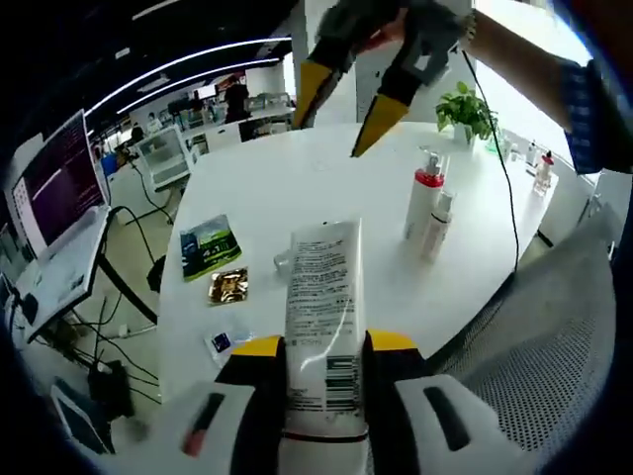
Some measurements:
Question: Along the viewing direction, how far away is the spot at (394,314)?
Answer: The distance from the camera to the spot at (394,314) is 9.7 inches.

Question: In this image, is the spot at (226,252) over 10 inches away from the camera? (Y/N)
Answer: Y

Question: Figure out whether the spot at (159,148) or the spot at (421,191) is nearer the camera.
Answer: Of the spot at (421,191) and the spot at (159,148), the one in front from the camera's view is the spot at (421,191).

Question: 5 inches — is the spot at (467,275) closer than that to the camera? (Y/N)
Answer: N

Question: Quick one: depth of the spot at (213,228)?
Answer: The spot at (213,228) is at a depth of 16.1 inches.

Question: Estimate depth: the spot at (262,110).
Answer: The photo places the spot at (262,110) at a depth of 105.1 inches.

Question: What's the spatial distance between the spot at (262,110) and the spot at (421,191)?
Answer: Measured in 3D, the distance from the spot at (262,110) to the spot at (421,191) is 126.7 inches.

